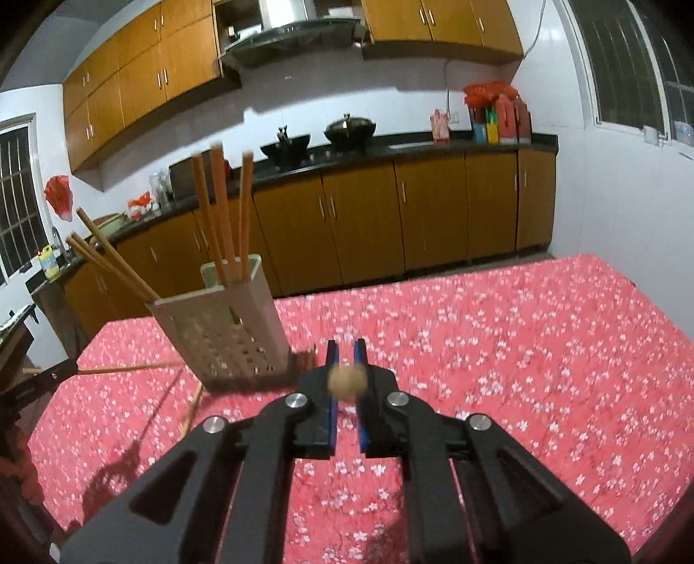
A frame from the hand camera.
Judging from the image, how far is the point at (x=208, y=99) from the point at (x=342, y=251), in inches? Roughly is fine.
Roughly 60 in.

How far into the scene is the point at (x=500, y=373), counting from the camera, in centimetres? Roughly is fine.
Roughly 25 cm from the viewpoint.

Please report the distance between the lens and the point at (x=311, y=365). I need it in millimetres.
That's 315 mm.

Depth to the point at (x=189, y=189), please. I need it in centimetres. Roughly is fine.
The depth is 168 cm.

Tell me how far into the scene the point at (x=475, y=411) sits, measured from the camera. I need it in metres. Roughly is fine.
Depth: 0.22 m.

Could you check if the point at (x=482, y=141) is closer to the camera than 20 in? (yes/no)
no

